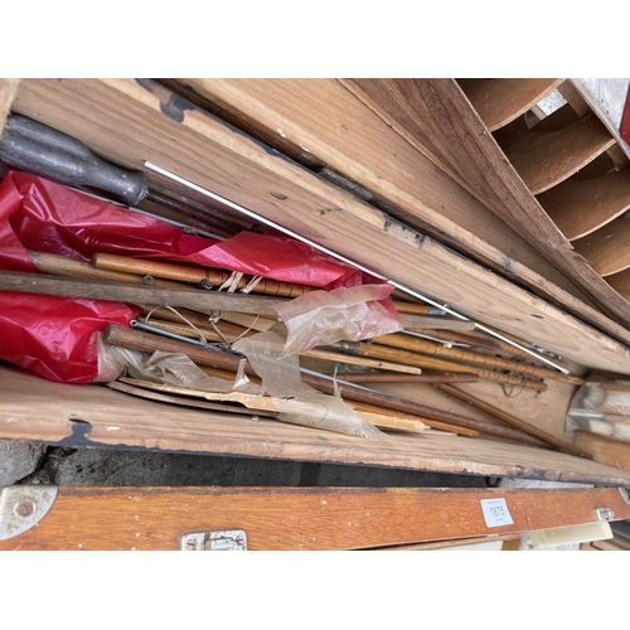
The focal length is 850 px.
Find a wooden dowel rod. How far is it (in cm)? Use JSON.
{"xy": [315, 381], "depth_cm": 139.6}
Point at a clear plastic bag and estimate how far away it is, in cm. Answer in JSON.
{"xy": [299, 391], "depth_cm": 130.4}
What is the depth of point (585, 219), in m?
1.296
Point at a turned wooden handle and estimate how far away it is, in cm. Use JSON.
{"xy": [193, 274], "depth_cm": 123.8}
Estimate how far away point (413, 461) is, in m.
1.209
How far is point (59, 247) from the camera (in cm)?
120.6
